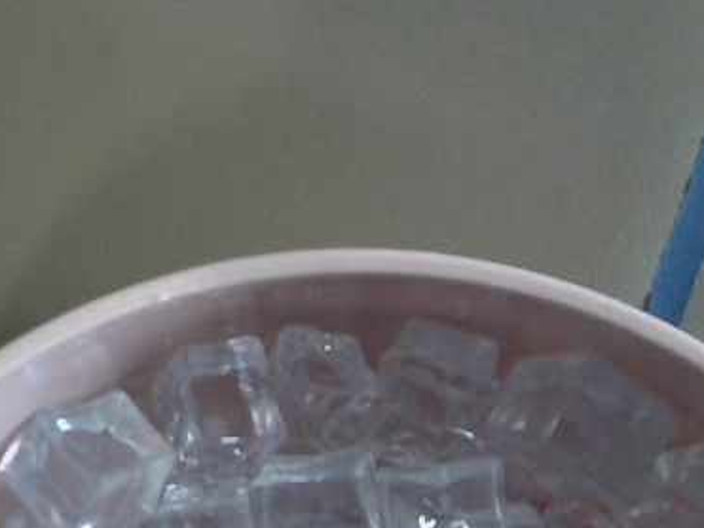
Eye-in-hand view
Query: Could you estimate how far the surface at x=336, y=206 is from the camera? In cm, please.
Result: 22.9 centimetres
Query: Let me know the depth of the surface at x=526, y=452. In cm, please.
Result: 17.3 centimetres
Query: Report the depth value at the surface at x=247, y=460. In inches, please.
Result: 6.9 inches
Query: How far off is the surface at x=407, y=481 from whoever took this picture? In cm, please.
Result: 17.4 centimetres
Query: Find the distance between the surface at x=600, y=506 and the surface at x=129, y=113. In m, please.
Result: 0.146 metres
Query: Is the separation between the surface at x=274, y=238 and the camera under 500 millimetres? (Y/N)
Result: Y
